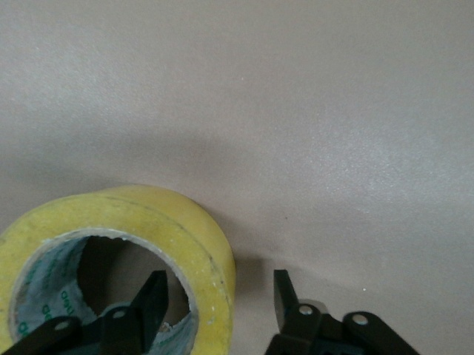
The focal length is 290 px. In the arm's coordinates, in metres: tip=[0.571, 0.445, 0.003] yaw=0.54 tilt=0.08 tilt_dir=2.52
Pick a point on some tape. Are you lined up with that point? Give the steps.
Tape: at (41, 247)
Going straight down, the gripper lands at: (219, 282)
Error right in the image ≈ -0.069 m
Error up in the image ≈ 0.034 m
Image right, in the arm's axes = (cos(yaw), sin(yaw)) = (cos(0.54), sin(0.54)) = (0.858, 0.514)
Image up, in the arm's axes = (-sin(yaw), cos(yaw)) = (-0.514, 0.858)
Move = error right × image right + error up × image up = -0.069 × (0.858, 0.514) + 0.034 × (-0.514, 0.858) = (-0.077, -0.006) m
New position = tip + move = (0.571, 0.445) + (-0.077, -0.006) = (0.494, 0.439) m
Length of the move = √((-0.077)² + (-0.006)²) = 0.077 m
Lined up (within 0.02 m)? 0.077 ≥ 0.02, so no
